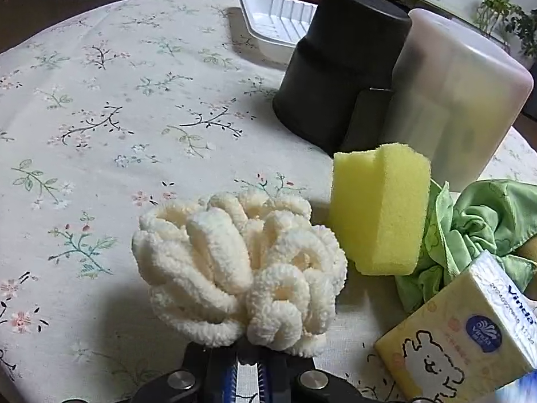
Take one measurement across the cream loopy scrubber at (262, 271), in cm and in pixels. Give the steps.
True size ≈ 5.9 cm
Edges: (136, 259), (345, 279)
Size in the image = sqrt((345 - 136)^2 + (279 - 259)^2) = 210 px
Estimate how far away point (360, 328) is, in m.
0.172
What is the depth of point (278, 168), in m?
0.235
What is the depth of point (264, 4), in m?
0.428
